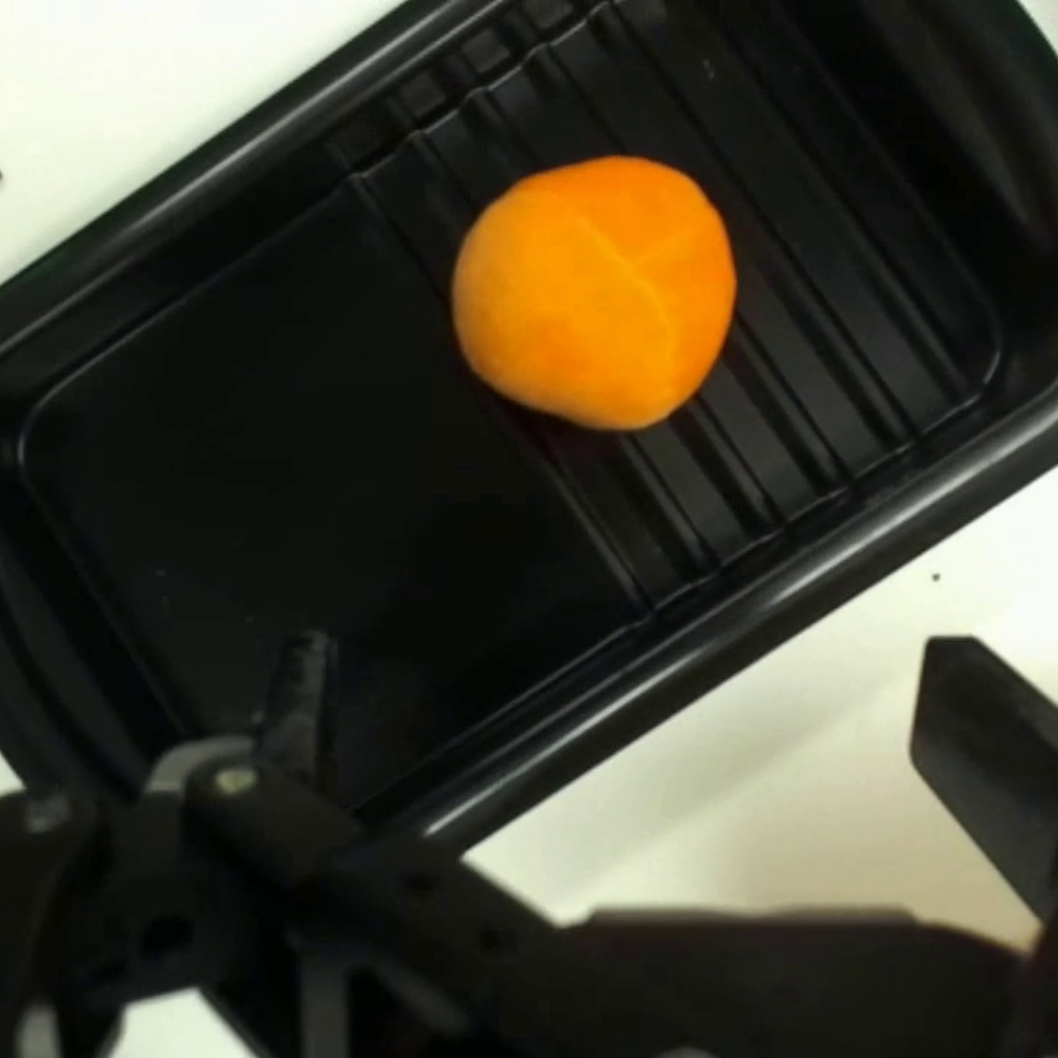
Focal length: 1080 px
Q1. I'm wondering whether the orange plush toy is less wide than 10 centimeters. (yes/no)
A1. Yes

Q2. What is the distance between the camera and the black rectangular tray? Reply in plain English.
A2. The camera depth at the black rectangular tray is 21.8 centimeters.

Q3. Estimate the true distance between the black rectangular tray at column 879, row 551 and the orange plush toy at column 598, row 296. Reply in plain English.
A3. The straight-line distance between the black rectangular tray and the orange plush toy is 7.8 centimeters.

